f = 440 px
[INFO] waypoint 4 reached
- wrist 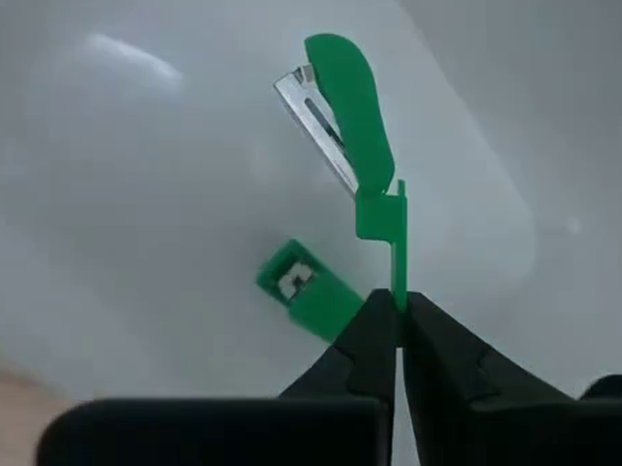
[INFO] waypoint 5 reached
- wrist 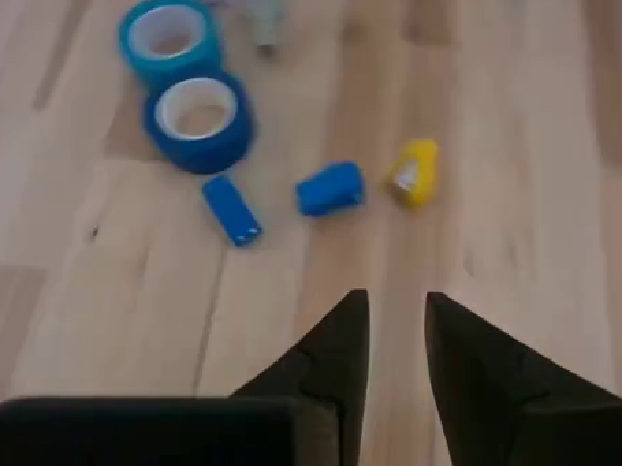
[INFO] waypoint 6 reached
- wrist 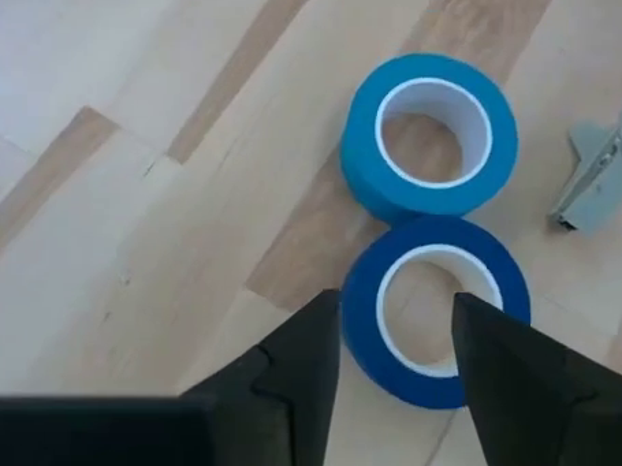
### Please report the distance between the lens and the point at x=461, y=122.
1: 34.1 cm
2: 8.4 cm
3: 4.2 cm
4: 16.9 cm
4

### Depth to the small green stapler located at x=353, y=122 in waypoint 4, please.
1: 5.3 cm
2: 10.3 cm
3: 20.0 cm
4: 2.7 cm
2

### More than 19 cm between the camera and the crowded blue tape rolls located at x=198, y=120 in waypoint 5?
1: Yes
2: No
1

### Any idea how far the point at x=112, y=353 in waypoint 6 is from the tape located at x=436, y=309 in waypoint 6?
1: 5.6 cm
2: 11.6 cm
2

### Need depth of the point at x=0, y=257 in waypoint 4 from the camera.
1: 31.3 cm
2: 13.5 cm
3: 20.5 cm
2

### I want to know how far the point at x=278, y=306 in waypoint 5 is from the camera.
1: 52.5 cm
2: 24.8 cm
2

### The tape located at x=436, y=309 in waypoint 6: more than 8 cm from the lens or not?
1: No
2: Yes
2

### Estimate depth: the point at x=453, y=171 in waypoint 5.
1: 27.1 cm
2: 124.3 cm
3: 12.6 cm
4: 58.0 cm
1

